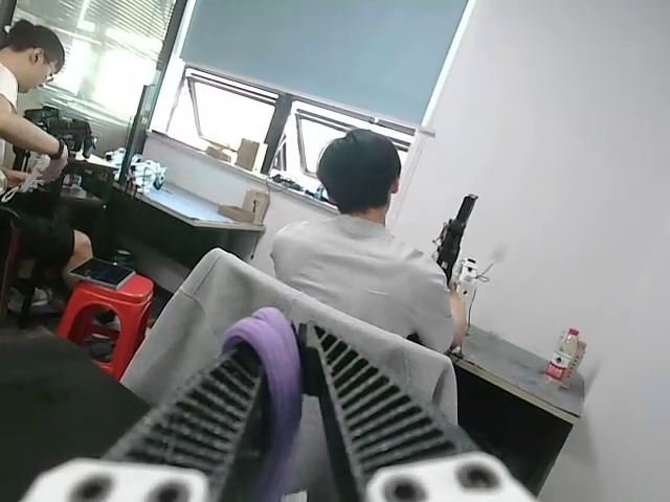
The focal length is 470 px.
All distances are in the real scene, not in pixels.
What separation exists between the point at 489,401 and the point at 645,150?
113.6 cm

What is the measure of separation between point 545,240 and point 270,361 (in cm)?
209.8

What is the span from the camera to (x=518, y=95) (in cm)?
207.3

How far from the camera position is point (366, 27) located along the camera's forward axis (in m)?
2.562

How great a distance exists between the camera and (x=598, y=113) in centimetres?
191.3

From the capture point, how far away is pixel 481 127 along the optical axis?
215.6 cm

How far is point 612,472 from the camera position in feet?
5.844

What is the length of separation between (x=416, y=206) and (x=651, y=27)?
3.831 feet

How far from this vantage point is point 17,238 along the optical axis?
1865 millimetres

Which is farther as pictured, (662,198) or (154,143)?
(154,143)

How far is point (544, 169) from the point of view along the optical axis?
6.575ft

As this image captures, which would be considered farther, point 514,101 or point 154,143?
point 154,143

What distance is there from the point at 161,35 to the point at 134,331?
2355mm

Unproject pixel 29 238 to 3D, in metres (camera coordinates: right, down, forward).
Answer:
(-1.188, -0.028, 1.892)

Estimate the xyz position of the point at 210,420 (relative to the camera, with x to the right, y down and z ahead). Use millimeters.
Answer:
(-22, 33, 90)

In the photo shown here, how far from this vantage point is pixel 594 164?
6.277 feet

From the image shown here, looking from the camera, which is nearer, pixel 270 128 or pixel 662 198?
pixel 662 198

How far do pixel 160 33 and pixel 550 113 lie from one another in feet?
8.635

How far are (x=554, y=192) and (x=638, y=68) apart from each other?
56.0 cm

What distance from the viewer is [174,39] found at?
10.819 ft

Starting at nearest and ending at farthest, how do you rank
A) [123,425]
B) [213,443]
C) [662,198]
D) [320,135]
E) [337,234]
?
1. [213,443]
2. [123,425]
3. [337,234]
4. [662,198]
5. [320,135]

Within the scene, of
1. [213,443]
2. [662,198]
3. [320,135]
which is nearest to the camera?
[213,443]

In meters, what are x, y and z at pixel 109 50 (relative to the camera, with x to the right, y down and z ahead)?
(-1.424, -1.275, 3.094)
